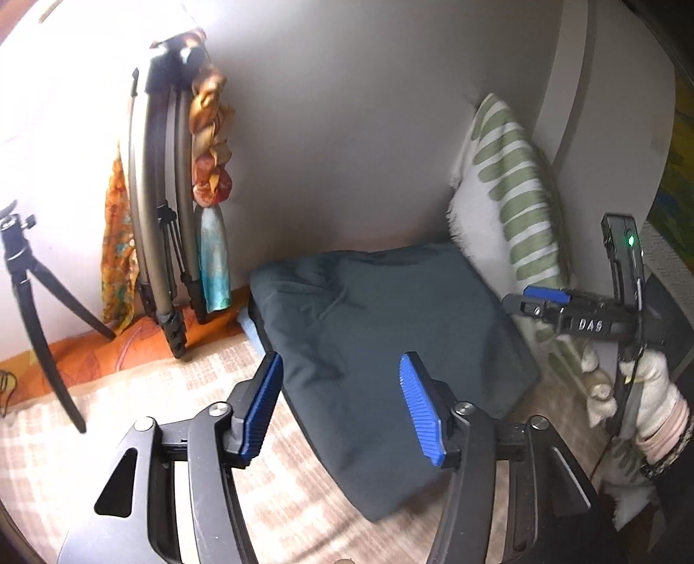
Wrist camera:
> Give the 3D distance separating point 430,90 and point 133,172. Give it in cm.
~41.8 cm
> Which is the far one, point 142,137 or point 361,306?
Point 361,306
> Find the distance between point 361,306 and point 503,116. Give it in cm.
~47.7 cm
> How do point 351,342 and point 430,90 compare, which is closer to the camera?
Point 351,342
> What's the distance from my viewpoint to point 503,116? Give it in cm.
~37.6 cm
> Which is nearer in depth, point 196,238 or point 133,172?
Point 133,172
